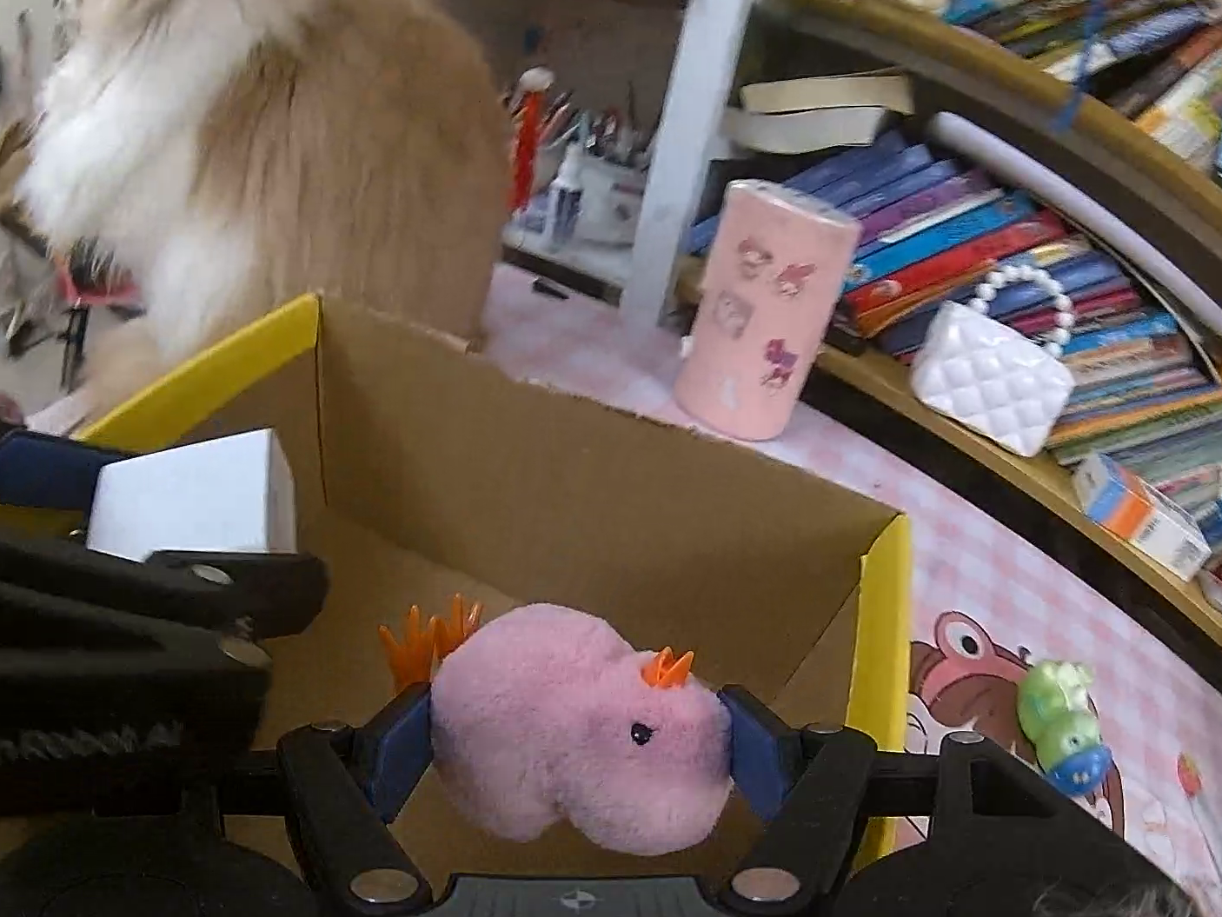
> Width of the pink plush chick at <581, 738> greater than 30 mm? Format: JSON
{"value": true}
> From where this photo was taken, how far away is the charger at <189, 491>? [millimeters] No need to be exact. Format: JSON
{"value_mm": 136}
